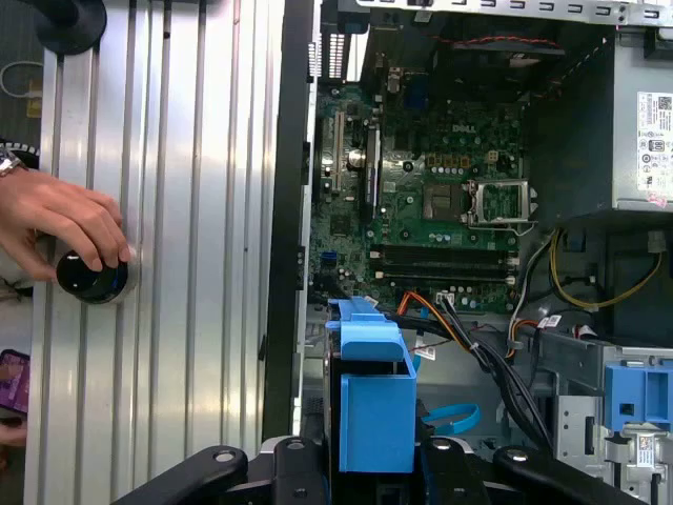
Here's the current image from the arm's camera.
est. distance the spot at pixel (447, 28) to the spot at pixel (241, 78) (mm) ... 250
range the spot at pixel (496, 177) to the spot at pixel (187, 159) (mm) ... 347
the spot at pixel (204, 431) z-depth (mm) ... 462
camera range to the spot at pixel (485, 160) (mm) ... 459
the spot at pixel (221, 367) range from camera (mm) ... 464
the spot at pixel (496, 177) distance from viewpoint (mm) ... 459
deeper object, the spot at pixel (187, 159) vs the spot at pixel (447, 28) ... spot at pixel (187, 159)
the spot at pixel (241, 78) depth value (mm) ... 479
